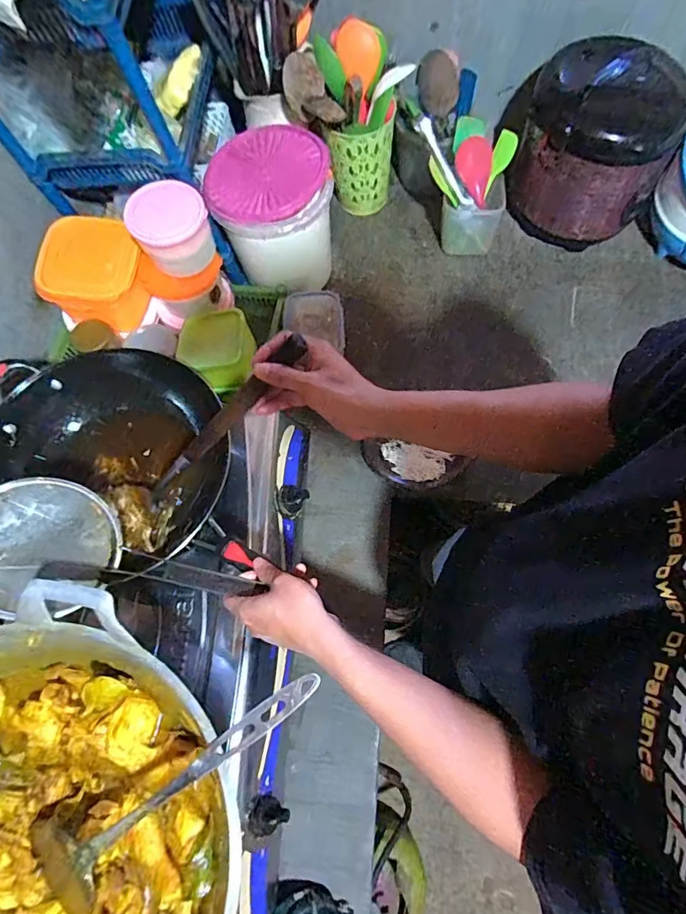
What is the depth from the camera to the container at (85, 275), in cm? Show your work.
Edge pixels: (116, 220), (117, 334)
True size parallel to the image plane ≈ 18.7 cm
Apparent size = √((117 − 116)² + (334 − 220)²) = 114 px
Focal length ≈ 470 px
Depth = focal length × true size ÷ apparent size = 470 × 18.7 ÷ 114 = 77.1 cm
